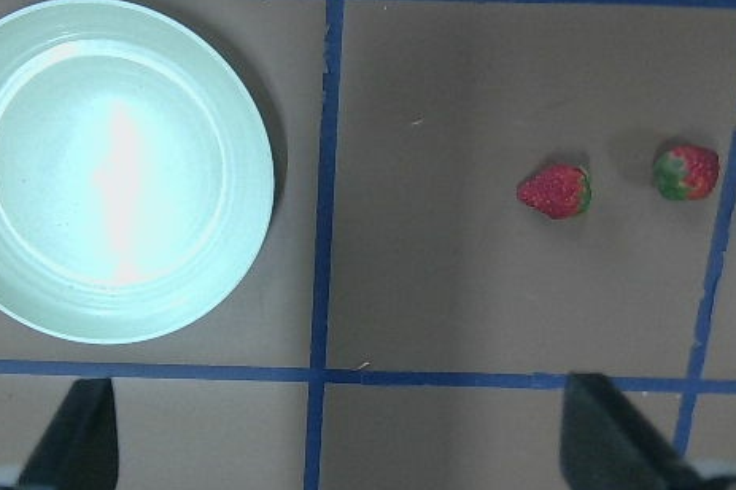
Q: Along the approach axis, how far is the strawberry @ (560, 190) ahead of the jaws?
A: The strawberry @ (560, 190) is 26.1 centimetres ahead.
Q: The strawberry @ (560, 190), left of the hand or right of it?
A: That's right.
